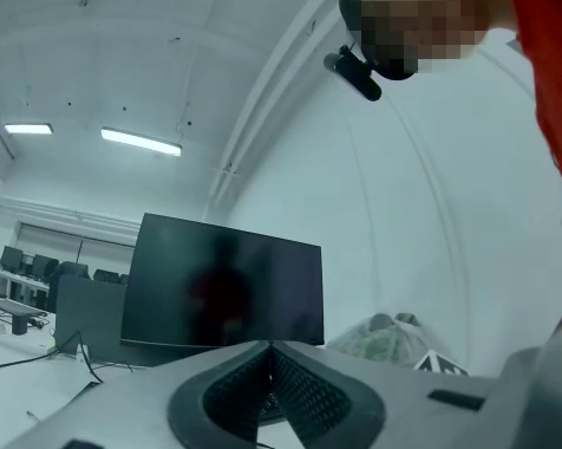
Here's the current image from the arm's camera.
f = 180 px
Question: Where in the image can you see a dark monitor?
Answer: [223, 285]

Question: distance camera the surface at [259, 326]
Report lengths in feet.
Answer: about 1.5 ft

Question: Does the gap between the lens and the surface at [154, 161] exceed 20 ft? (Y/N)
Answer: N

